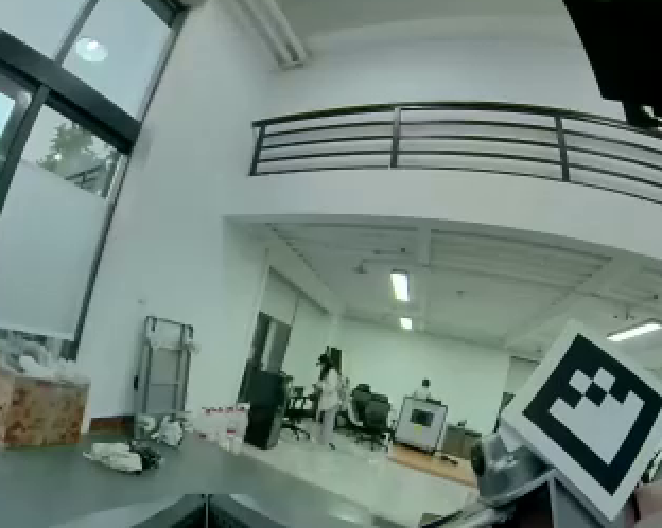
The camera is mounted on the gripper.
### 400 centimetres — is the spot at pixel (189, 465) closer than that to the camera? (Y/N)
Y

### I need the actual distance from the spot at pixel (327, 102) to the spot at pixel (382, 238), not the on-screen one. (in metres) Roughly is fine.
Just about 1.68 metres.

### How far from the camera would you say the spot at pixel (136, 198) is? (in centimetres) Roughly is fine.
232 centimetres.

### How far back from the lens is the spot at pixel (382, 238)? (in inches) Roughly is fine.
That's 160 inches.

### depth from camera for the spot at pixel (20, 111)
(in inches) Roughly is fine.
About 60 inches from the camera.

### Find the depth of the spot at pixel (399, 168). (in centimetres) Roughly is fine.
It's roughly 321 centimetres from the lens.

